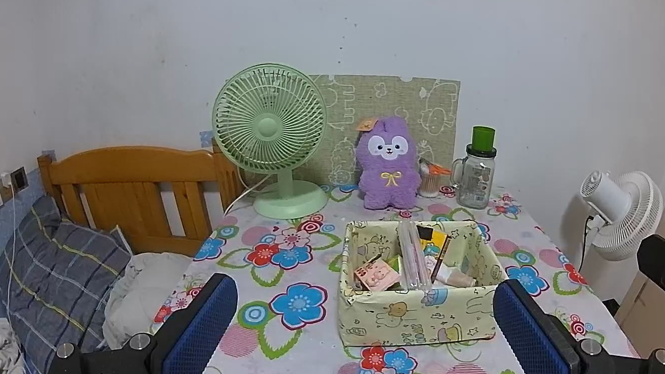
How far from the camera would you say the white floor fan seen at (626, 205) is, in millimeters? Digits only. 646
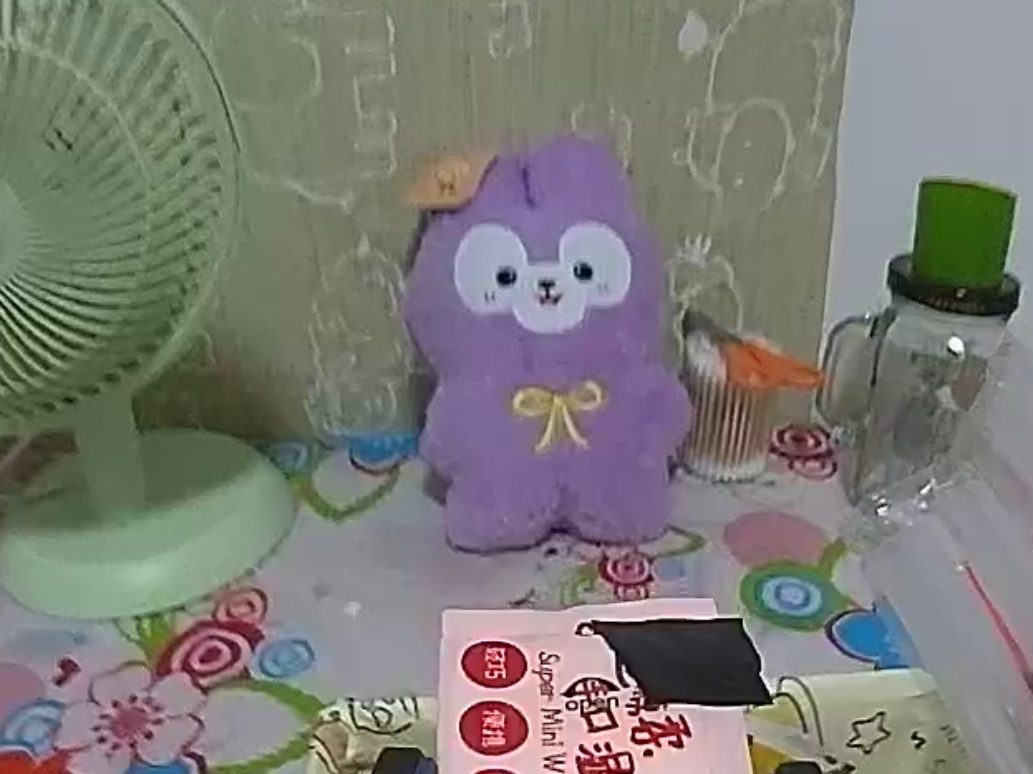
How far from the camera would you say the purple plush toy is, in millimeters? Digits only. 497
